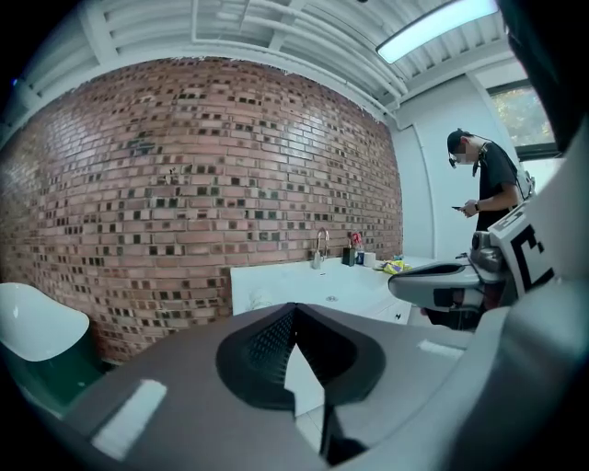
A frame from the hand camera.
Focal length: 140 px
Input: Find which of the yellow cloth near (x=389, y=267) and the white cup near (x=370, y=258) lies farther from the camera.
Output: The white cup
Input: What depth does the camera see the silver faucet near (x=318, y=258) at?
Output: 843 mm
